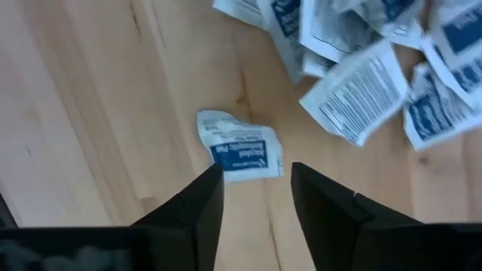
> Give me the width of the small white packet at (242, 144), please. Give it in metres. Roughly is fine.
0.05 metres.
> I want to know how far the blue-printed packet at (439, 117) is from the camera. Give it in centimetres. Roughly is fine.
14 centimetres.
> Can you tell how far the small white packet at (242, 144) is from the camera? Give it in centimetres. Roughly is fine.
15 centimetres.
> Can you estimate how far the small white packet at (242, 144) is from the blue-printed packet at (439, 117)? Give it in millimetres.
118 millimetres.
